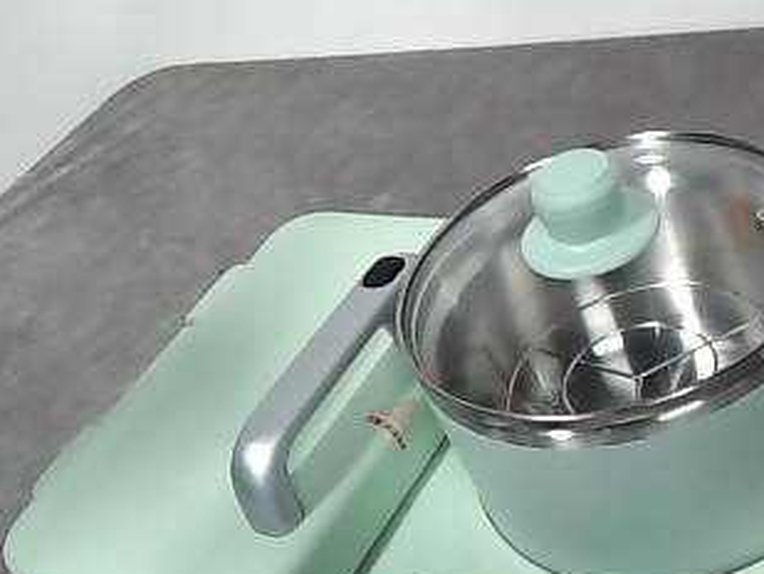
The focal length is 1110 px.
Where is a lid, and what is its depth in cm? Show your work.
Location: (616, 290)
Opposite edges: (568, 152), (669, 418)
Size in the image = √((669 − 568)² + (418 − 152)²) = 285 px
True size ≈ 9.8 cm
Depth = focal length × true size ÷ size in the image = 1110 × 9.8 ÷ 285 = 38.2 cm
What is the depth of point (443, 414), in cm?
39.1
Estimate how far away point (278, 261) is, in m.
0.599
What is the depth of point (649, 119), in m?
0.727
